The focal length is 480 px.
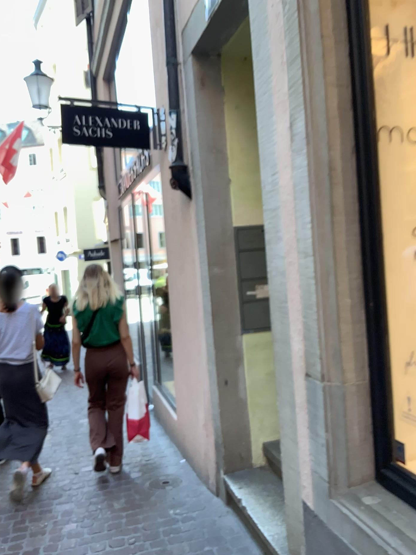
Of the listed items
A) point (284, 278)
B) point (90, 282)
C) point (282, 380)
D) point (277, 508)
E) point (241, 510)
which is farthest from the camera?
point (90, 282)

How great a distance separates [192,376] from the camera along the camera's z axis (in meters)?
3.46

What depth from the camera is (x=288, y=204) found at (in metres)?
1.76

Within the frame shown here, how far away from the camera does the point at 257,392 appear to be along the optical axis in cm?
302

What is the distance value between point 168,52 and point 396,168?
6.78 ft

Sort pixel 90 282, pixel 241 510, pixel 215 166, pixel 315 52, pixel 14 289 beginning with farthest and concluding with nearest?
pixel 90 282 → pixel 14 289 → pixel 215 166 → pixel 241 510 → pixel 315 52

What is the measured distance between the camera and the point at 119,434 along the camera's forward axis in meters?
3.78

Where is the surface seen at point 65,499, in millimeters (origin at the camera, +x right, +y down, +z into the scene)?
(-976, 1520, 3287)

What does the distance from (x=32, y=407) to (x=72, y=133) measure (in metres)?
2.03

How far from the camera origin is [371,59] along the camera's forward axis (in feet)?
5.34

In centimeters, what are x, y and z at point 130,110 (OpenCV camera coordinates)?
(-60, -128, 366)

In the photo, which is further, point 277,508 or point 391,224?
point 277,508

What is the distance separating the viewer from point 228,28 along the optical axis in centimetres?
239

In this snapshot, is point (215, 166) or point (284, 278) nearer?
point (284, 278)

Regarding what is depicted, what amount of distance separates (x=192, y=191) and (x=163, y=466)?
2144mm

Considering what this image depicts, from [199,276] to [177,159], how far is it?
873mm

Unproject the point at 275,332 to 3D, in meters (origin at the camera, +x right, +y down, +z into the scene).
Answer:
(0.29, 0.23, 2.04)

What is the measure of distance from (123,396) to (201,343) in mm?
1074

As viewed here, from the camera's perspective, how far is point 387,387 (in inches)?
63.4

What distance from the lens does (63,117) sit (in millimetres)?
3405

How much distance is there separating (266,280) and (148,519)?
160 centimetres

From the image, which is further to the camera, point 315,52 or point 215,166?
point 215,166

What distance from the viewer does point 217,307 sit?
2956 millimetres
